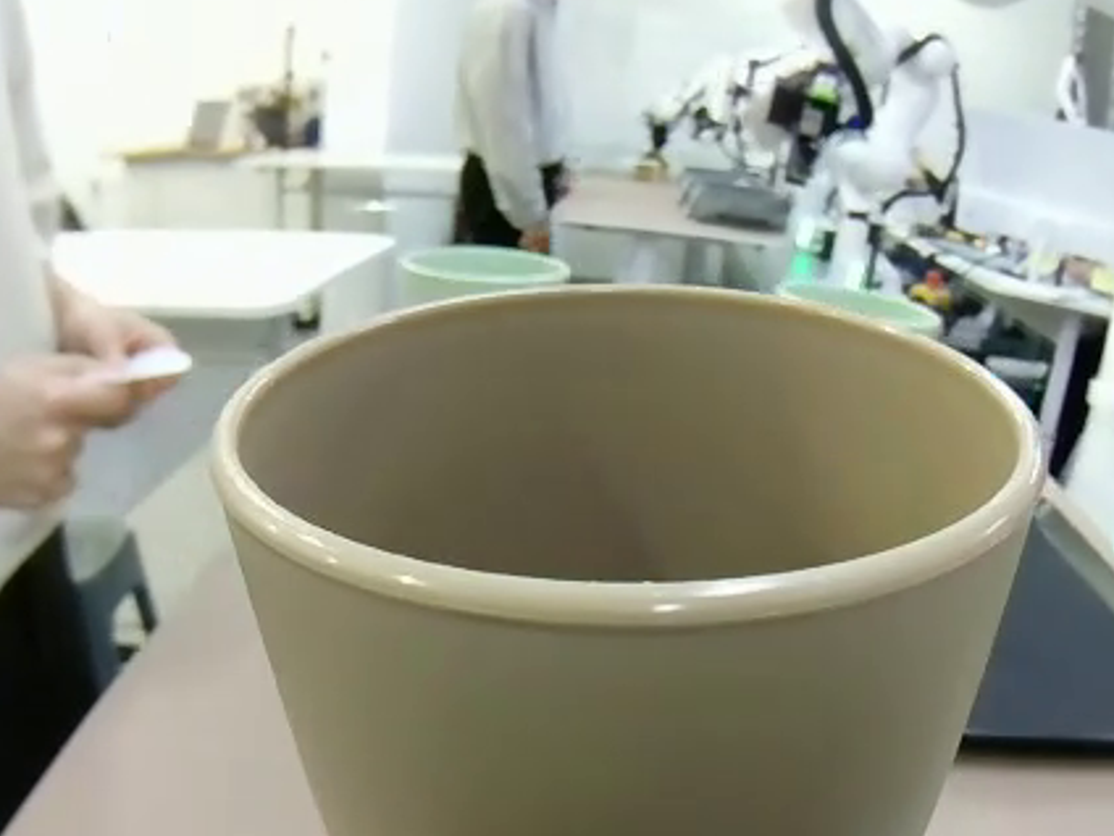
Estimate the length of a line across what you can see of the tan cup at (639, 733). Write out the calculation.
Physical size ≈ 5.9 cm
Edges: (295, 733), (960, 733)
Size in the image = 960 - 295 = 665 px
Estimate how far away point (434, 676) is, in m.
0.065
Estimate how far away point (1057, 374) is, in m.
2.401
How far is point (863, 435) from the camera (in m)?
0.111
